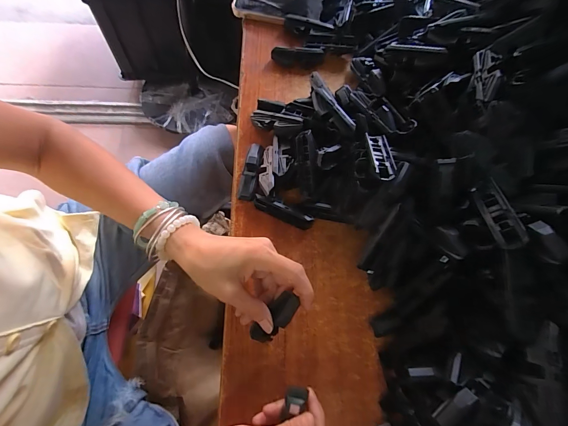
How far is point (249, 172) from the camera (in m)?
0.363
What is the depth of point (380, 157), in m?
0.306
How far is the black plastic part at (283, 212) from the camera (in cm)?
35.7
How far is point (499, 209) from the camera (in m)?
0.251
